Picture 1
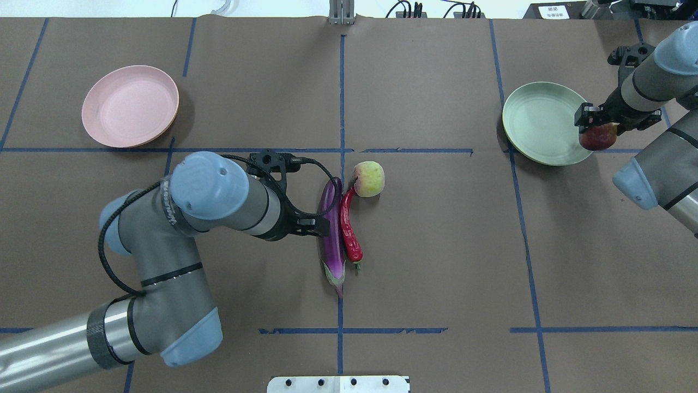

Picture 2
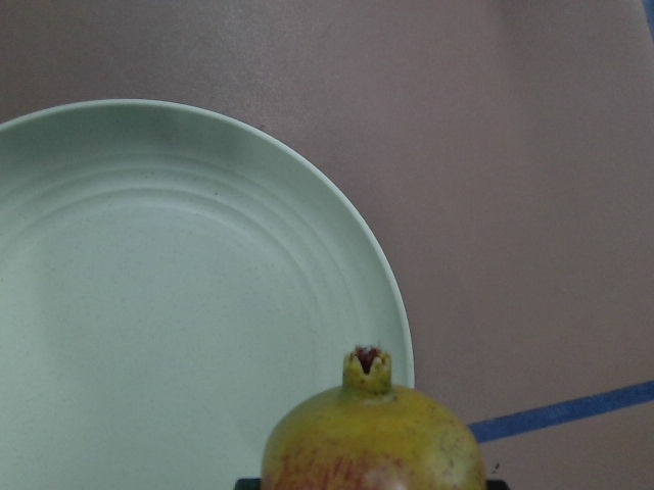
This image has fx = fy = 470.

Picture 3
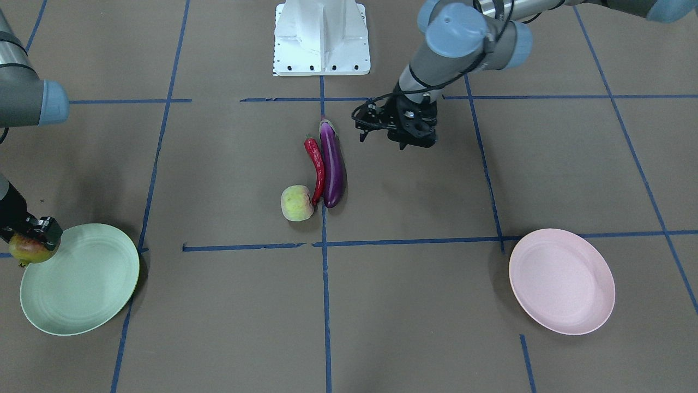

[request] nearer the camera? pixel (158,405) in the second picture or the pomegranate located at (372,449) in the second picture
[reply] the pomegranate located at (372,449) in the second picture
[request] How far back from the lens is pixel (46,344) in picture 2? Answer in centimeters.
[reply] 19.7 cm
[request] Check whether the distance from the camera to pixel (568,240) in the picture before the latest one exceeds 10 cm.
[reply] yes
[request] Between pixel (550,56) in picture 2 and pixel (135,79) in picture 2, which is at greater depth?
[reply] pixel (550,56) in picture 2
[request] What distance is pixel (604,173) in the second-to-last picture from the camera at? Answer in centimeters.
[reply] 25.9 cm
